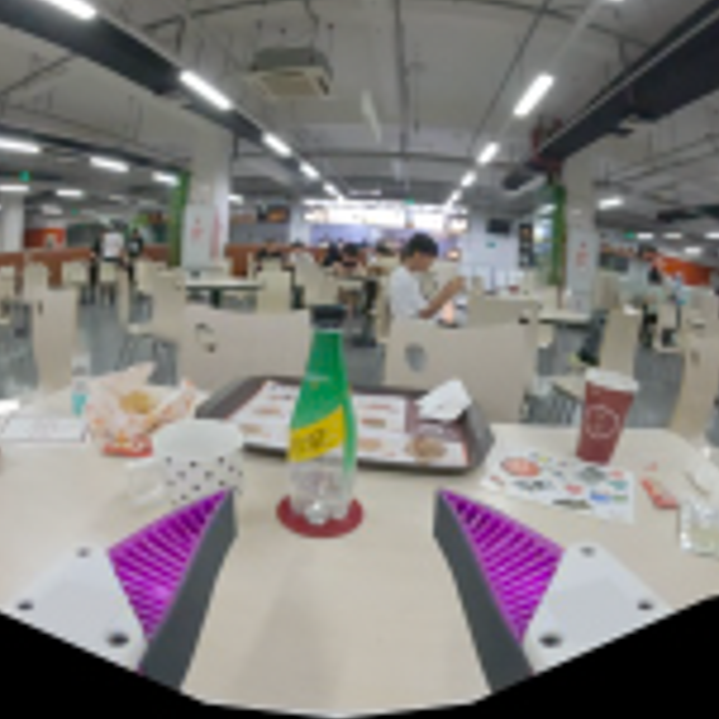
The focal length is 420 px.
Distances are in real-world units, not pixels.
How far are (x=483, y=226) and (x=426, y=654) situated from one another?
8.038m

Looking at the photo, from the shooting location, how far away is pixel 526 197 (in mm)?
7322

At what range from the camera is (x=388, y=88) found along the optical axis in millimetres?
4607

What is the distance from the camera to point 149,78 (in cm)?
300.9

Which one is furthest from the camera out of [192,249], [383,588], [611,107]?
[192,249]

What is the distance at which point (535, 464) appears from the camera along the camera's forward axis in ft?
1.761

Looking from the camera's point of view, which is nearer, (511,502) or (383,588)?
(383,588)

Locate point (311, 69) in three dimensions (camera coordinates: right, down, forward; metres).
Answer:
(-0.422, -2.738, 3.214)

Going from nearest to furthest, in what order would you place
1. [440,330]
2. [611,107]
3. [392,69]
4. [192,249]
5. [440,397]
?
1. [440,397]
2. [440,330]
3. [611,107]
4. [392,69]
5. [192,249]

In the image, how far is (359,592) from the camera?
0.995ft

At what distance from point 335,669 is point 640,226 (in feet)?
28.943

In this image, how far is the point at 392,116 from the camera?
18.068ft

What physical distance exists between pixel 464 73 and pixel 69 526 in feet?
17.650

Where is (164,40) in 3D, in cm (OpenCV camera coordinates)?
(-211.8, -350.2, 315.0)

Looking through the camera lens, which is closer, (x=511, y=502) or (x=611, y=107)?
(x=511, y=502)

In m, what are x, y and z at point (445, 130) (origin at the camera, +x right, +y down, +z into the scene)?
(1.428, -3.669, 5.906)

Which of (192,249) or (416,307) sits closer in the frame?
(416,307)

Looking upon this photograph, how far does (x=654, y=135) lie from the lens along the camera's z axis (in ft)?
13.747

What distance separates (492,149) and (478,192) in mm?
1967

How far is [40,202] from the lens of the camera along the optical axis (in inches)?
224.54

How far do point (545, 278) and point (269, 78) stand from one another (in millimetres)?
5563

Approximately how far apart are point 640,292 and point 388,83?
16.320 feet

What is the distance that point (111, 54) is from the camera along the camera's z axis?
2392mm
